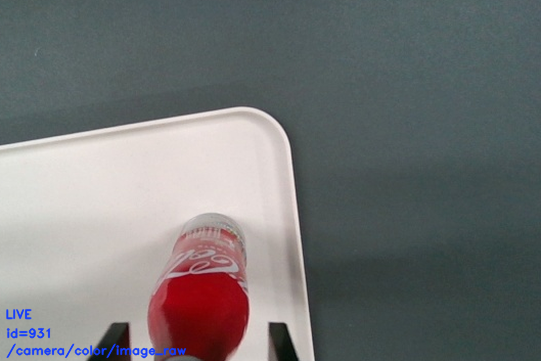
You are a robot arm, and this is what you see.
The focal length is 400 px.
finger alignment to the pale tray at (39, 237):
0.132 m left, then 0.009 m up.
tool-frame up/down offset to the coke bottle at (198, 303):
0.011 m up.
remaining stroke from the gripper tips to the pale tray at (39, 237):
0.155 m.
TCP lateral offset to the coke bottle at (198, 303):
0.001 m right.
